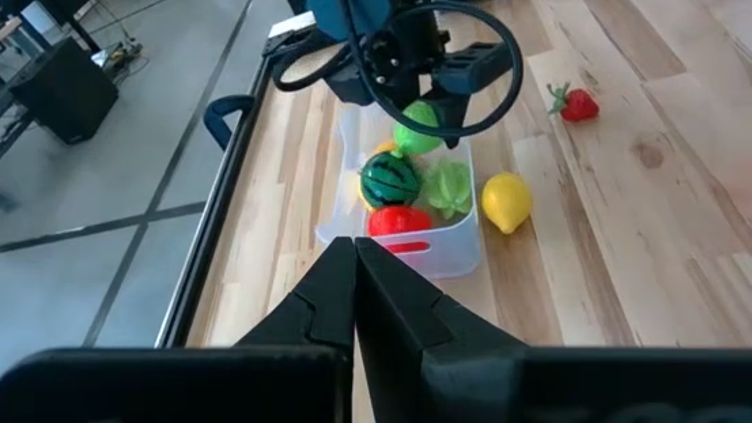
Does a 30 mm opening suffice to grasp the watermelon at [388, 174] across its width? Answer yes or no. No
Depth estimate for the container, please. 366 mm
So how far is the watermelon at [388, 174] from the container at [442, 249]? 89 mm
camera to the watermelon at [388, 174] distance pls 415 mm
